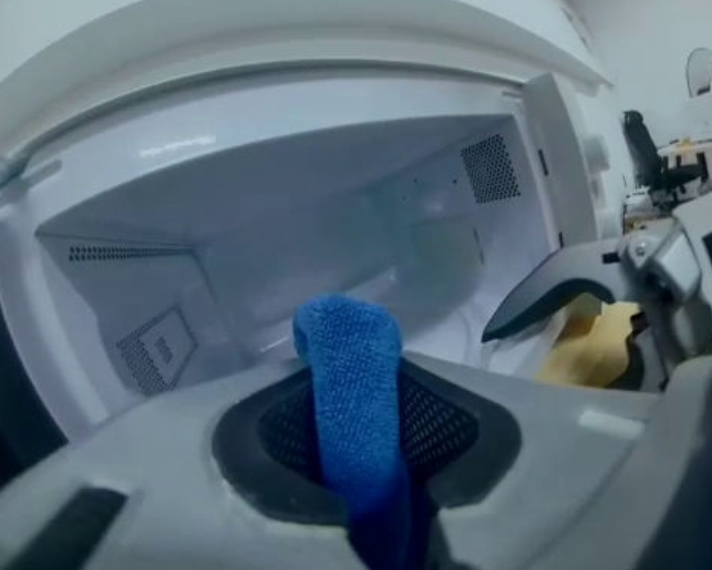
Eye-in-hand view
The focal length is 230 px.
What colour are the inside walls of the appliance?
White
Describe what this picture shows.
A gripper holds a folded blue cloth in front of an open white microwave, with another gripper holding something yellow on the right and an office chair in the background.
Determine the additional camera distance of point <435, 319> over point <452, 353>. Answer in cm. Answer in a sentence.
That's about 6.0 cm.
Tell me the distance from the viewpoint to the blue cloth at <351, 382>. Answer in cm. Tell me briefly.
About 8.0 cm from the camera.
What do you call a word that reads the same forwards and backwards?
A palindrome
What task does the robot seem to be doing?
Wiping out a microwave
